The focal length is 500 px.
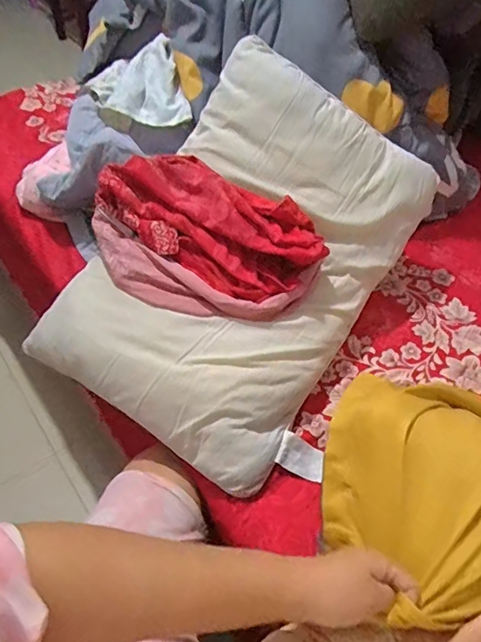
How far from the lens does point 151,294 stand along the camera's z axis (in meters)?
0.709

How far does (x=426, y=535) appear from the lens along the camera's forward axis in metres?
0.454

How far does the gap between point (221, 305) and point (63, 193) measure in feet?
1.360

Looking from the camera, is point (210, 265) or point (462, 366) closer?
point (210, 265)

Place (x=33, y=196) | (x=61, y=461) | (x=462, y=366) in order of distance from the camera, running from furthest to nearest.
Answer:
(x=61, y=461), (x=33, y=196), (x=462, y=366)

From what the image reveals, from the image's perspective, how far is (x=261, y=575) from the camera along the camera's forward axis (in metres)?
0.390

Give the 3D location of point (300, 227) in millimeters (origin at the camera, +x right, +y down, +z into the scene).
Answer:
(89, -138, 737)

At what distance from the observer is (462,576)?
1.424 feet

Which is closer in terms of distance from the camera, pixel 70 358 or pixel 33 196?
pixel 70 358

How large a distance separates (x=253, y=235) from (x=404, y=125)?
39.7 cm

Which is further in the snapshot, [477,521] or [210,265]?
[210,265]

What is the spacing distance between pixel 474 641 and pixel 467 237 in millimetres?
812

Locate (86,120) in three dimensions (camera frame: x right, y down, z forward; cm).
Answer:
(-28.8, -37.4, 93.1)

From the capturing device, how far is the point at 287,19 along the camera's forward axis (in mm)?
847

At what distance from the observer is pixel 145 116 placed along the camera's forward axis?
35.50 inches

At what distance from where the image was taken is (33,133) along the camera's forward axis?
1.205 meters

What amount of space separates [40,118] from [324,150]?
30.00 inches

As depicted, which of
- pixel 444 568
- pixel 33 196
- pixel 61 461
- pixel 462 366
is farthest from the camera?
pixel 61 461

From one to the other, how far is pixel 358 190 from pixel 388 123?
0.185 m

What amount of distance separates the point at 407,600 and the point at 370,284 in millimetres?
505

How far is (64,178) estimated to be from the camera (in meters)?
0.876

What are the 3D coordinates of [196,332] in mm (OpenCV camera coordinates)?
(-61, 16, 697)

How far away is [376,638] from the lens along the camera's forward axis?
1.387 ft
